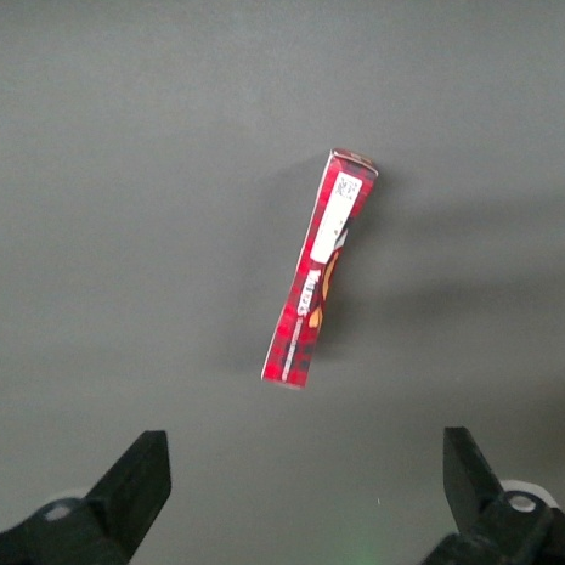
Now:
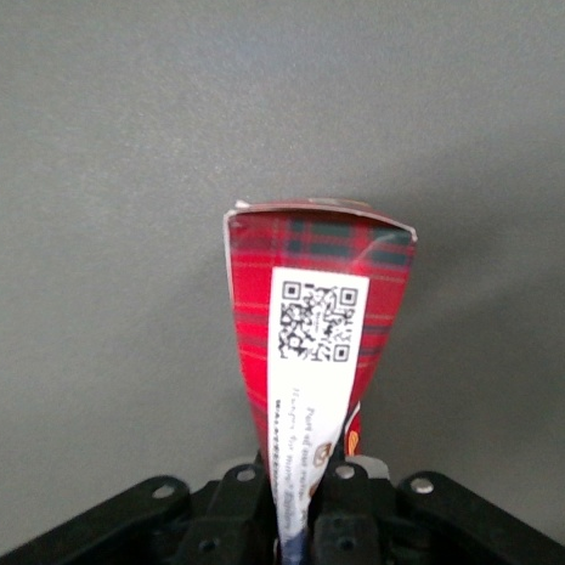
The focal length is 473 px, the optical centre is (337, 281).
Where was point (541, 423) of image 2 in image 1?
[411, 278]
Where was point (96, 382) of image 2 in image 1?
[226, 202]
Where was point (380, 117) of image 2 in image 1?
[382, 126]
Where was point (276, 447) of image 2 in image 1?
[326, 219]
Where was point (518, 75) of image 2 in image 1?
[442, 126]
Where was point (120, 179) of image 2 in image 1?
[267, 117]
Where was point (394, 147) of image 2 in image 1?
[384, 140]
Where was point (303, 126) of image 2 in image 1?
[349, 120]
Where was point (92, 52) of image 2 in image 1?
[272, 62]
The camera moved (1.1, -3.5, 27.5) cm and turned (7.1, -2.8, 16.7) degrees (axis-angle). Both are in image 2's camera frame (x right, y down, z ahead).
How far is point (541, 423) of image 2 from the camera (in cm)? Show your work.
Same point in image 1: (411, 278)
Lens distortion: small
With the camera's turn undone = (411, 278) rotated by (-7.1, 2.8, -16.7) degrees = (439, 311)
Shift in y = 311 - 423 = -112 px
Pixels from centre = 311 - 281 = 30 px
Depth = (focal length * move down - pixels from centre * move ahead) / shift = (473 * (-3.5) - 30 * 27.5) / (-112) = (-1655.5 - 825) / (-112) = -2480.5 / (-112) = 22.1 cm
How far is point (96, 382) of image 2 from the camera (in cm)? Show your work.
Same point in image 1: (226, 202)
Lens distortion: small
With the camera's turn undone = (226, 202) rotated by (-7.1, 2.8, -16.7) degrees = (241, 292)
Shift in x = 241 - 96 = 145 px
Pixels from centre = 241 - 337 = -96 px
Depth = (focal length * move right - pixels from centre * move ahead) / shift = (473 * 1.1 - (-96) * 27.5) / 145 = (520.3 - (-2640)) / 145 = 3160.3 / 145 = 21.8 cm
